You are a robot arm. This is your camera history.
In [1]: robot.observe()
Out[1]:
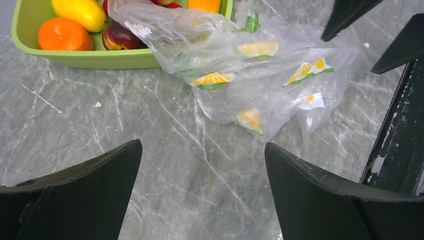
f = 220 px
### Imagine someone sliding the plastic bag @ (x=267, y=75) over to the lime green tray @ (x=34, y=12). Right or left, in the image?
left

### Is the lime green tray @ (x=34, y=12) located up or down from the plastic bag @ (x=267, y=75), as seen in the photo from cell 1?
up

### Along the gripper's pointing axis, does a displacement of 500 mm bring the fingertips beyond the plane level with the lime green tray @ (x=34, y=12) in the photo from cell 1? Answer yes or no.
yes

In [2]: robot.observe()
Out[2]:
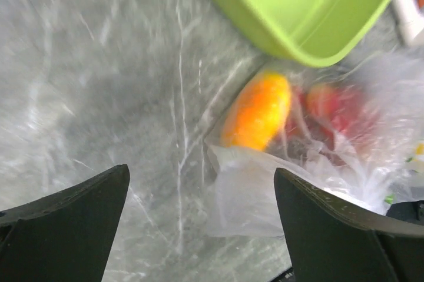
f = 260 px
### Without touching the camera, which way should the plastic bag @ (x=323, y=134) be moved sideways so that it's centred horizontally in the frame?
left

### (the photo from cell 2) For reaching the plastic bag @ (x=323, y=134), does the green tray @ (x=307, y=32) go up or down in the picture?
down

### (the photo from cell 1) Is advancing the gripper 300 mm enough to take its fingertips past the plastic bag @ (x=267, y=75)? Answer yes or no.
yes

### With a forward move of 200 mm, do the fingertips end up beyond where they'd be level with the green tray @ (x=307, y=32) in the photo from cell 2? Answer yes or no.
no

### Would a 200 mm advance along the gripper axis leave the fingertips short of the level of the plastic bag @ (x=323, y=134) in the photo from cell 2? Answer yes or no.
no

